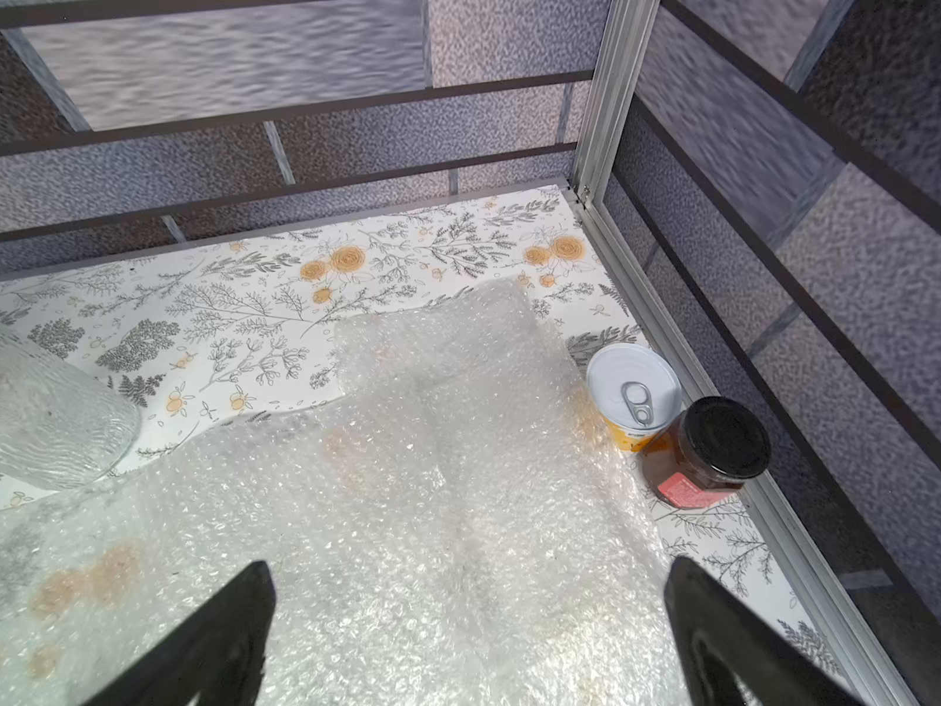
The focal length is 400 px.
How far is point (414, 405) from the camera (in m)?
0.36
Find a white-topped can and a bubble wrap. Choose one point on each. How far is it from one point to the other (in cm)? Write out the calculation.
White-topped can: pixel (630, 378), depth ≈ 32.4 cm
Bubble wrap: pixel (434, 506), depth ≈ 30.9 cm
Difference across the image ≈ 18.4 cm
Depth difference = 32.4 - 30.9 = 1.5 cm
Straight-line distance = √(difference across the image² + depth difference²) = √(18.4² + 1.5²) = 18.5 cm
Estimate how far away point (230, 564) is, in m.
0.30
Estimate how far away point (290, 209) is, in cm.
52.1
